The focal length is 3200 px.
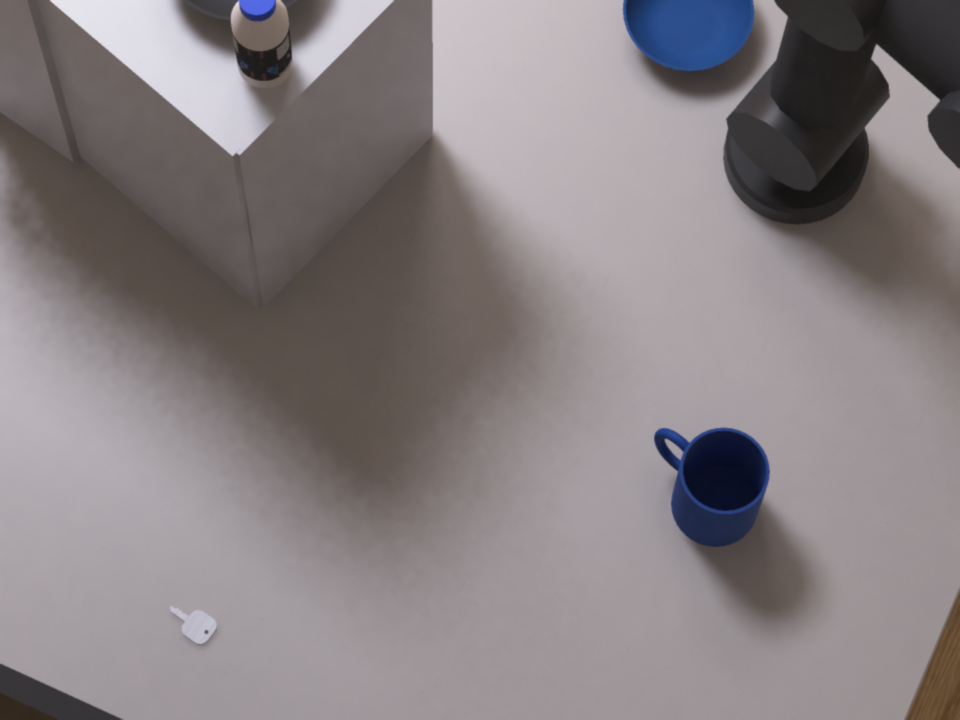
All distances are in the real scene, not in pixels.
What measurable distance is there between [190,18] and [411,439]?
0.50 meters

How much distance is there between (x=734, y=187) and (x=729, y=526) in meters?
0.36

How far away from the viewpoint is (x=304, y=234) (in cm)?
298.7

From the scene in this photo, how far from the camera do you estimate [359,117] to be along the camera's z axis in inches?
113.27

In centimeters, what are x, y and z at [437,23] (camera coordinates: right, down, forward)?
(-4.2, -33.1, 314.1)

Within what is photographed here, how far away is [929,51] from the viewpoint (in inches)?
104.18

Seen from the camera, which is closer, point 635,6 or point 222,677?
point 222,677

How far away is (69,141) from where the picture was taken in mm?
3042

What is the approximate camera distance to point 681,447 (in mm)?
2906

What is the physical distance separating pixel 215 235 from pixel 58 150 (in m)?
0.24

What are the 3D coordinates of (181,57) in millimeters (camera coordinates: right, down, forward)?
(-253, -257, 2710)

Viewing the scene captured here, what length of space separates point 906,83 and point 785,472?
1.374 feet

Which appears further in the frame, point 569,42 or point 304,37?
point 569,42

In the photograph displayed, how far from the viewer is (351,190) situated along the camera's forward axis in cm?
301.2

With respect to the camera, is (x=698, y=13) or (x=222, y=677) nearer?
(x=222, y=677)

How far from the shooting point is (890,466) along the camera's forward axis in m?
3.00

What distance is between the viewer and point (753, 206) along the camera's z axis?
306.8cm

